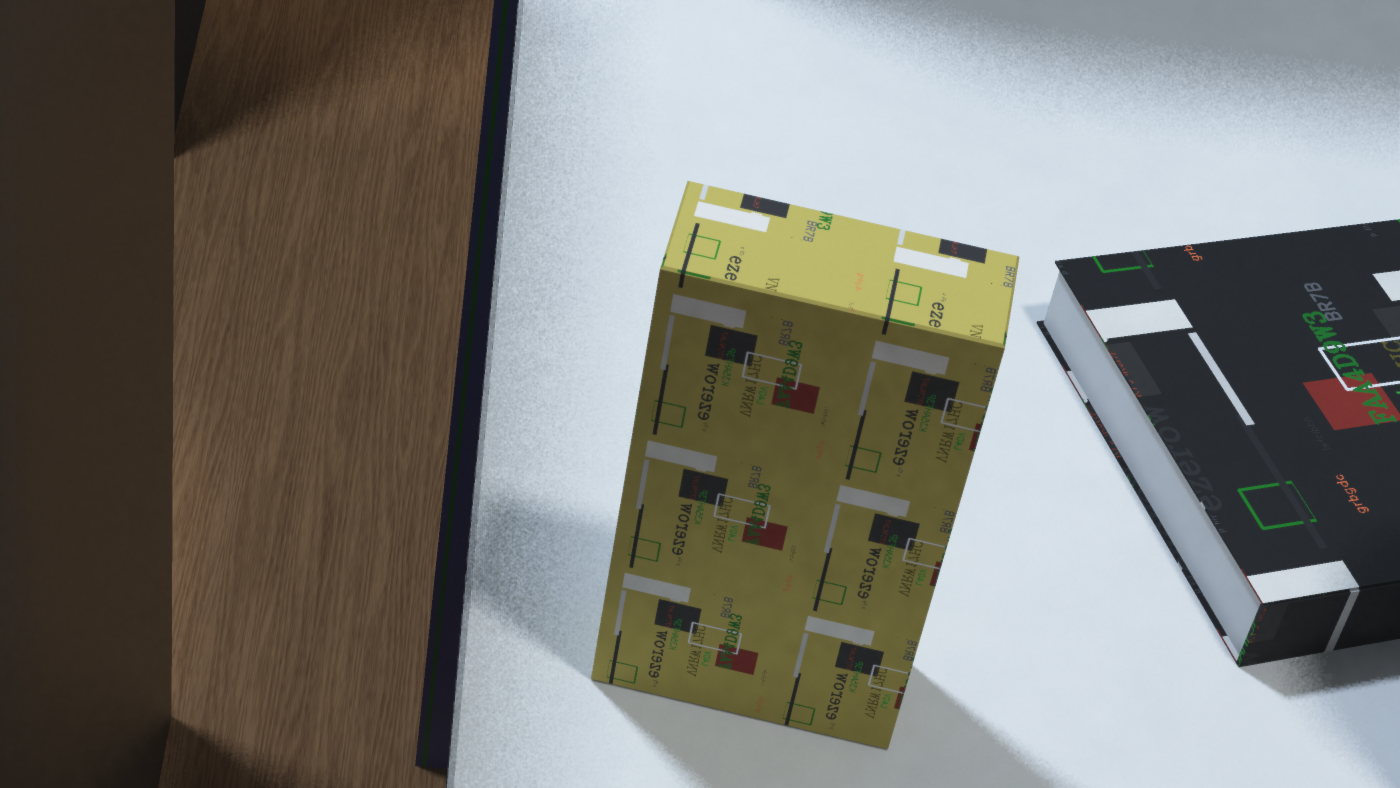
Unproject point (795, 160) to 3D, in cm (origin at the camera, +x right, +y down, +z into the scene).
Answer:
(3.7, -9.0, 105.6)

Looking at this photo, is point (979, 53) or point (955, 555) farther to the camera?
point (979, 53)

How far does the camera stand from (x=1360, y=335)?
0.978 meters

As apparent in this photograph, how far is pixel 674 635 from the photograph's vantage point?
832 millimetres

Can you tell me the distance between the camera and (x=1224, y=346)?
0.963 m

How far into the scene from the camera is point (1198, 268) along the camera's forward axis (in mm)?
992

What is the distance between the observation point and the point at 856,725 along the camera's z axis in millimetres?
844

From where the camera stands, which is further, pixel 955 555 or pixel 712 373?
pixel 955 555

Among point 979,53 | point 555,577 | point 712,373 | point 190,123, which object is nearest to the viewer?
point 712,373

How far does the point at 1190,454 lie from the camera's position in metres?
0.920

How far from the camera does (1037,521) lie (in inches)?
36.65

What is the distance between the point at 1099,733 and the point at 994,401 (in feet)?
0.495

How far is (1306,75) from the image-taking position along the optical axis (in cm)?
114.4

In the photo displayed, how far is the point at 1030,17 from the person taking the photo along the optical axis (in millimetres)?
1147

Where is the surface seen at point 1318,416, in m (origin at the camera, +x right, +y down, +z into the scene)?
(0.214, 0.008, 0.943)

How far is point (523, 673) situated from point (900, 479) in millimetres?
152

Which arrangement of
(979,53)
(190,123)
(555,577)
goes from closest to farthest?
(555,577)
(979,53)
(190,123)

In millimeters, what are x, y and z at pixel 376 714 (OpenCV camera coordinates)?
(-190, 188, 1599)

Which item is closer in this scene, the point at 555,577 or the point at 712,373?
the point at 712,373

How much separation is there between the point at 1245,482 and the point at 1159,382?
5.1cm

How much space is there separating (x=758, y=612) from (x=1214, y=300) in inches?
9.99

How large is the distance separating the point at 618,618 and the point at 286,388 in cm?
98.6

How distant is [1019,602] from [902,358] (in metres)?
0.187
